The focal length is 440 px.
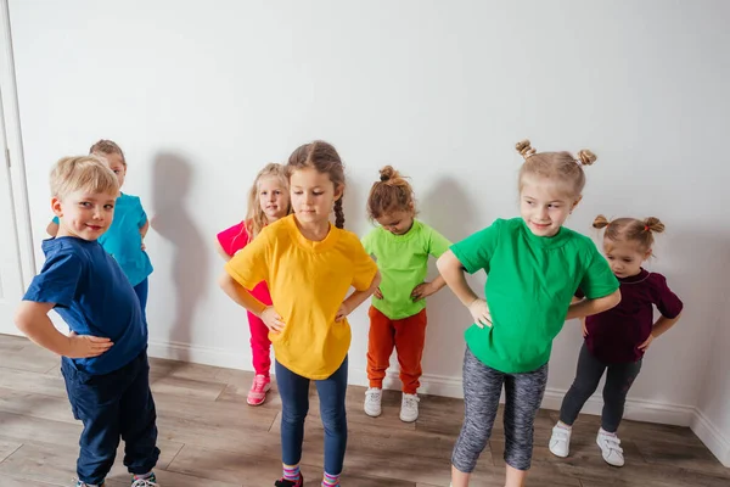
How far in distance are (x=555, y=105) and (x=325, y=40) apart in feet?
3.27

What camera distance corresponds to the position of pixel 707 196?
5.85 ft

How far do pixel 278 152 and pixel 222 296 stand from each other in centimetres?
81

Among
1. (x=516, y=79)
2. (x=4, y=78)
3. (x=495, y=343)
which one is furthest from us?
(x=4, y=78)

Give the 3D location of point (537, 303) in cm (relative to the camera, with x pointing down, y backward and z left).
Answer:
(17, -126, -50)

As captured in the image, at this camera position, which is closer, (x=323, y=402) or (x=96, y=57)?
(x=323, y=402)

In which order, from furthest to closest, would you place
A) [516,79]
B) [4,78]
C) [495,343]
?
[4,78]
[516,79]
[495,343]

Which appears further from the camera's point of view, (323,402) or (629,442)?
(629,442)

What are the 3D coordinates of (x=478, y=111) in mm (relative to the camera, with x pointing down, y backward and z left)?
(-554, -1830, -477)

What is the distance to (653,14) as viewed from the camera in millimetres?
1662

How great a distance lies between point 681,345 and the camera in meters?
1.95

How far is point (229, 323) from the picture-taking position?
89.9 inches

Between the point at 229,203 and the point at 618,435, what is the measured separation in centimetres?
208

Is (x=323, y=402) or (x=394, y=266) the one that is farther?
(x=394, y=266)

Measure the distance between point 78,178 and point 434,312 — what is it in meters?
1.52

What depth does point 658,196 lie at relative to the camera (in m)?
1.81

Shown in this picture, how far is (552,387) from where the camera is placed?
6.85 feet

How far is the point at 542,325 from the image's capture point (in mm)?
1280

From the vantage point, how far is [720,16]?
164 centimetres

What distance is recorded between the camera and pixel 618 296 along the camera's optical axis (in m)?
1.33

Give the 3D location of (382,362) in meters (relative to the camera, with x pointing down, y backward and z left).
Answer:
(0.55, -2.02, -0.08)

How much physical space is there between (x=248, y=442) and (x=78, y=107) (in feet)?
5.88

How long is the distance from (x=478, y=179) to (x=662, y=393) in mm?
1317
